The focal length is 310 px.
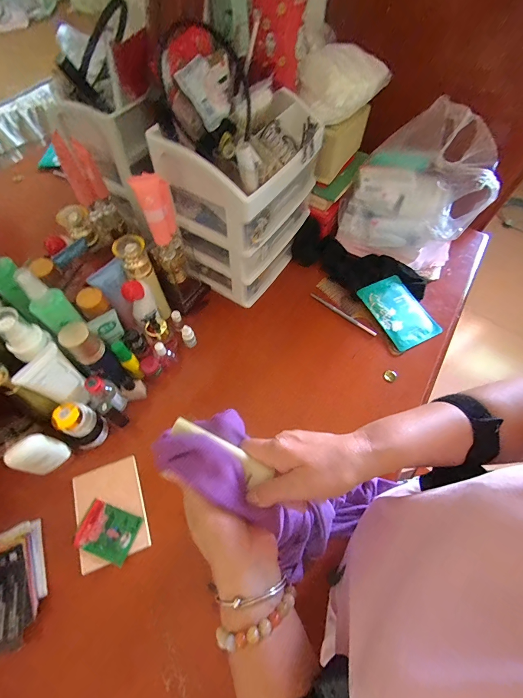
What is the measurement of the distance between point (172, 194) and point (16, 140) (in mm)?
1601

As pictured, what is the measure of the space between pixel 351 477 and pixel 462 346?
6.364ft

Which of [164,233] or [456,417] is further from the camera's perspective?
[164,233]

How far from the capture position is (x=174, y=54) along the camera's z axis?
0.41 meters

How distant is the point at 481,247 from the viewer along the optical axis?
71.4cm

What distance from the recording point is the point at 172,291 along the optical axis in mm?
598

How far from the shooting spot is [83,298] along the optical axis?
44.1 cm

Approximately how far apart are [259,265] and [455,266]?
1.424ft

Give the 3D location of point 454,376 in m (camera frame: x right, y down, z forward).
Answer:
(1.172, 0.167, 1.894)

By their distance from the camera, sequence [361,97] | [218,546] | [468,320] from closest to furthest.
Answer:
[218,546]
[361,97]
[468,320]

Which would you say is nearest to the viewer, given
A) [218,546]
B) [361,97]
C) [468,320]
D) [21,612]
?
[218,546]

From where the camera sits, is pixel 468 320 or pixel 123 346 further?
pixel 468 320

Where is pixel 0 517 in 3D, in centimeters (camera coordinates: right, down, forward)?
(-36.0, 23.1, 43.0)

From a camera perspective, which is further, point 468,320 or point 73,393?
point 468,320

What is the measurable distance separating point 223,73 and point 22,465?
23.01 inches

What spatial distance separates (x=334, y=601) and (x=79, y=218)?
62.0 cm

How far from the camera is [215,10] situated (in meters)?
0.43

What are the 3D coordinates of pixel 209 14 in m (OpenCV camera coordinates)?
(-0.073, -0.469, 0.439)

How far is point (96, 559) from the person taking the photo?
0.40 m

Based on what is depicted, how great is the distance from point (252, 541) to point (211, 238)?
420 millimetres

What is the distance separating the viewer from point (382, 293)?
0.61 m

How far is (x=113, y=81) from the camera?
1.369ft

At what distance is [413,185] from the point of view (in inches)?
23.67
